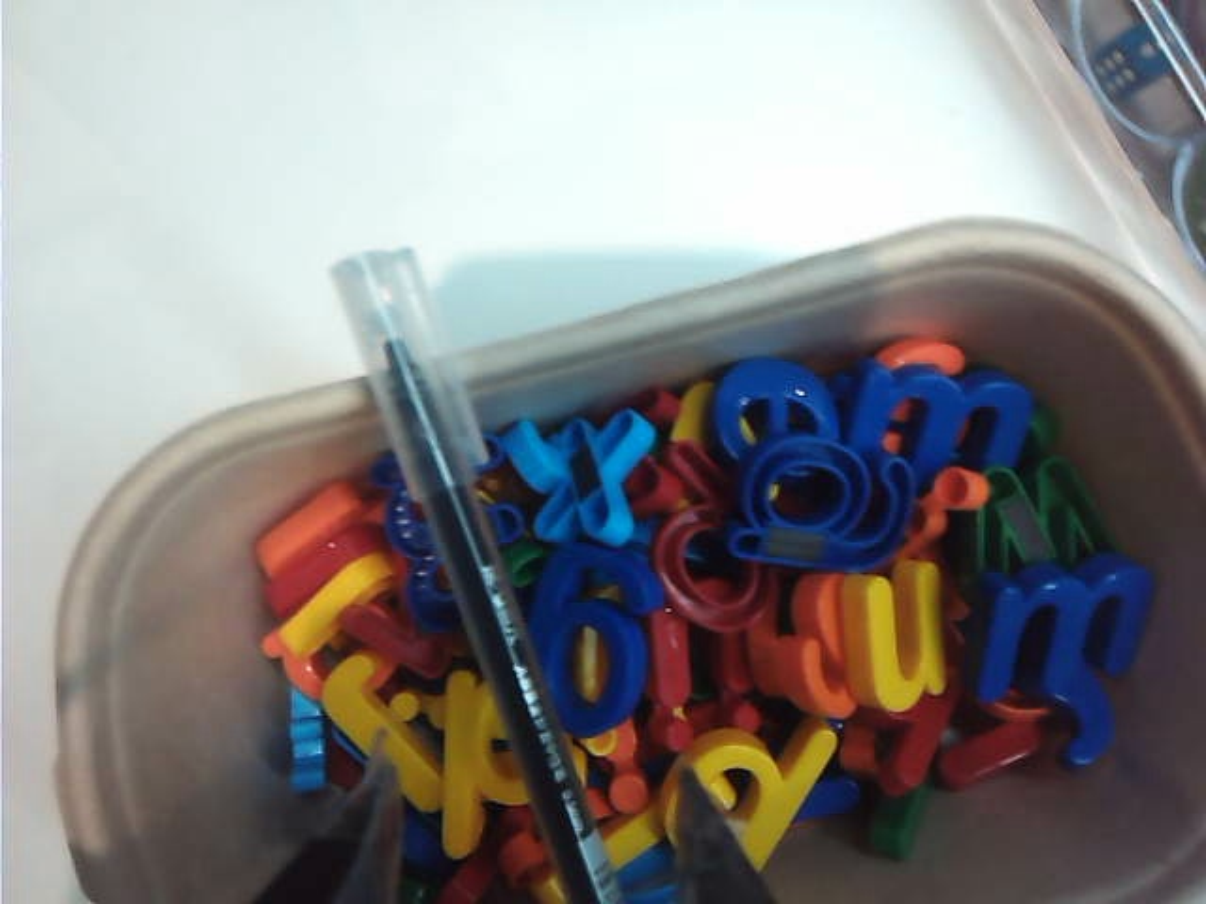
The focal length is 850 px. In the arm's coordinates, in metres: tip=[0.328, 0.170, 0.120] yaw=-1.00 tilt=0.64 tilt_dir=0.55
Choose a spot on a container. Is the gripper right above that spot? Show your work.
Container: pixel (181, 810)
Going straight down, the gripper lands at: (550, 725)
Gap right in the picture ~ -0.063 m
Gap up in the picture ~ -0.020 m
Picture right, in the arm's axes = (cos(yaw), sin(yaw)) = (cos(-1.00), sin(-1.00)) = (0.540, -0.841)
Picture up, in the arm's axes = (-sin(yaw), cos(yaw)) = (0.841, 0.540)
Move = gap right * picture right + gap up * picture up = -0.063 * (0.540, -0.841) + (-0.020) * (0.841, 0.540) = (-0.051, 0.042) m
New position = tip + move = (0.328, 0.170) + (-0.051, 0.042) = (0.277, 0.212) m
Length of the move = sqrt((-0.051)**2 + 0.042**2) = 0.066 m
Lined up (within 0.02 m)? 0.066 >= 0.02, so no
